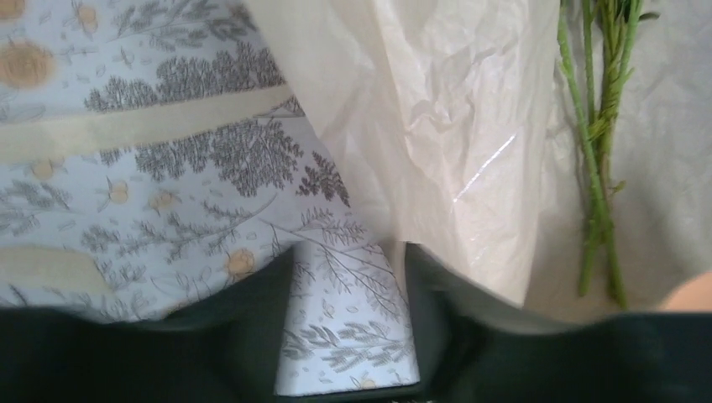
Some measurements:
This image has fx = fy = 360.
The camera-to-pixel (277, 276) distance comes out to 10.4 centimetres.
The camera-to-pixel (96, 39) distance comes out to 23.7 centimetres.
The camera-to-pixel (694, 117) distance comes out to 32.3 centimetres.
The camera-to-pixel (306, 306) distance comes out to 26.5 centimetres.
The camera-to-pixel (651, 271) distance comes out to 31.8 centimetres.
